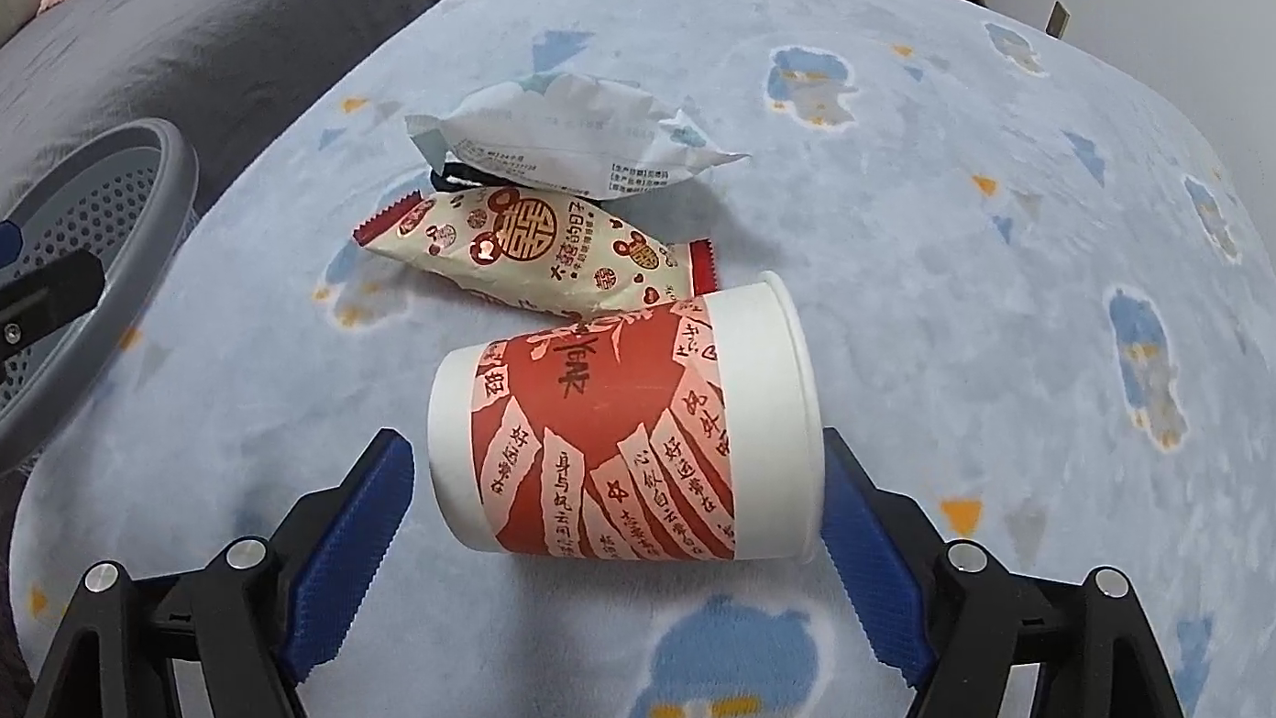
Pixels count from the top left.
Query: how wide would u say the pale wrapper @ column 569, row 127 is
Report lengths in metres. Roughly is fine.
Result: 0.04 m
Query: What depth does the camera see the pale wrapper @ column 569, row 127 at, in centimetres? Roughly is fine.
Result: 17 cm
